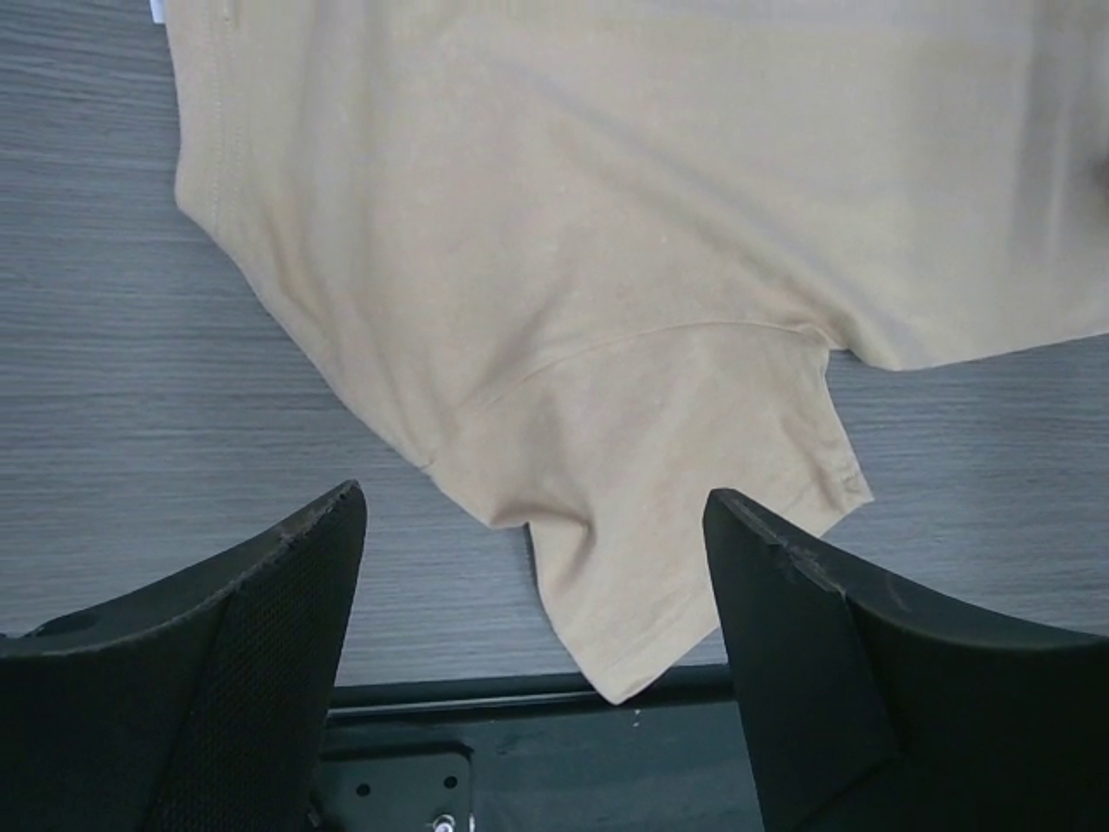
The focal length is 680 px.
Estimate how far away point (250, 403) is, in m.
0.297
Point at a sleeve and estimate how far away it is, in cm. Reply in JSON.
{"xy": [607, 451], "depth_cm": 33.1}
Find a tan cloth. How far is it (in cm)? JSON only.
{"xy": [572, 241], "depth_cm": 32.0}
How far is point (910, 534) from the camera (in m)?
0.368
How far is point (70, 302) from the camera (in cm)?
28.0
